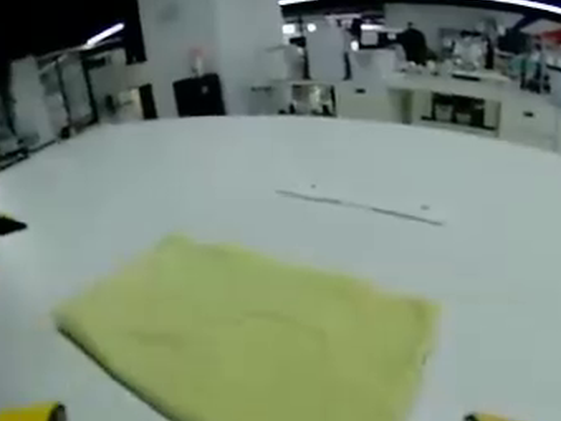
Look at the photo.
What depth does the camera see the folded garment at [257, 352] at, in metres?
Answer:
0.28
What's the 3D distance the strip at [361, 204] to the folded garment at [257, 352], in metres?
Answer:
0.33
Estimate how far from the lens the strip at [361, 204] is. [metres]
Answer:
0.54
